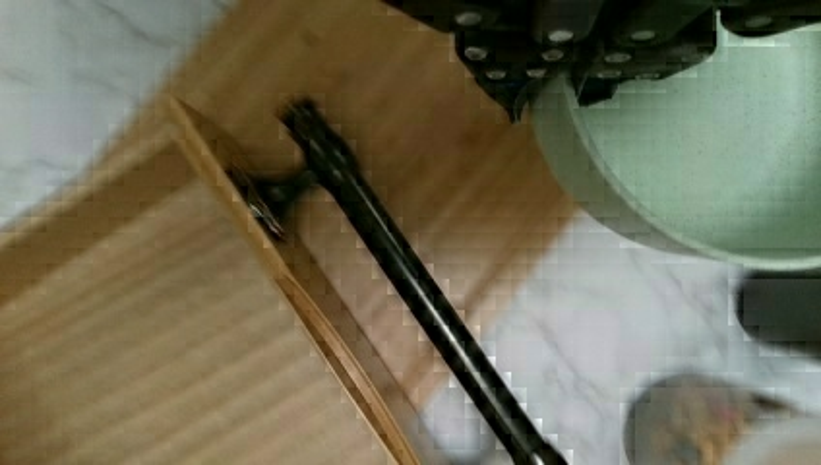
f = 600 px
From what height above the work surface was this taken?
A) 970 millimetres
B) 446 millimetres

B) 446 millimetres

